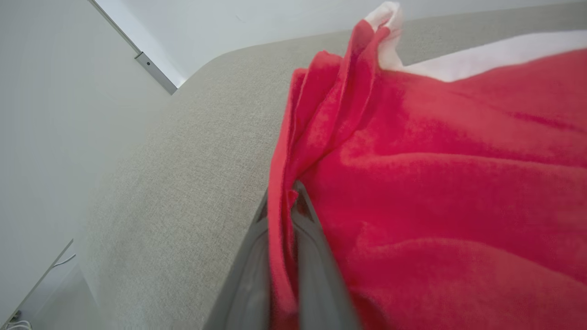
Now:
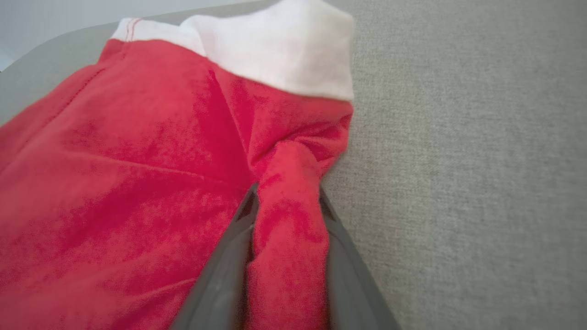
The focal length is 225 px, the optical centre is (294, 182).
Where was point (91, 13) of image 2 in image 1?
[244, 38]
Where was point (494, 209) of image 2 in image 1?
out of view
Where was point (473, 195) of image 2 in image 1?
out of view
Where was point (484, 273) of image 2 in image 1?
out of view
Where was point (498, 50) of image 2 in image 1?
out of view
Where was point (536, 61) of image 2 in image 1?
out of view
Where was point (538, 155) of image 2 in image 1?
out of view
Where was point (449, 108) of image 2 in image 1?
out of view
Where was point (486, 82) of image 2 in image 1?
out of view
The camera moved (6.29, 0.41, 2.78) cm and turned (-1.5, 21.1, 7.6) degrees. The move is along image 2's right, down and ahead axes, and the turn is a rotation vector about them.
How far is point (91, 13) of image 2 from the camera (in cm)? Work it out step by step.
Match in image 1: (244, 38)
Lens distortion: too large to triangulate
Depth by eye ≈ 48.2 cm
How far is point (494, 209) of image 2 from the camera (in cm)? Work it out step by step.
Match in image 1: out of view, so can't triangulate
Depth by eye ≈ 9.0 cm
